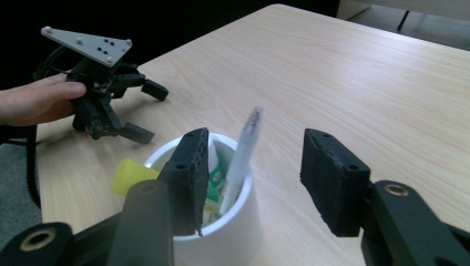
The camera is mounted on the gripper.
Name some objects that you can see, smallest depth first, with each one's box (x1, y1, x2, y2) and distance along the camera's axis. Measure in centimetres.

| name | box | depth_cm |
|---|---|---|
| yellow object | [112, 158, 160, 196] | 15.2 |
| clear plastic pen | [218, 106, 263, 216] | 15.7 |
| white cup | [144, 133, 262, 266] | 16.0 |

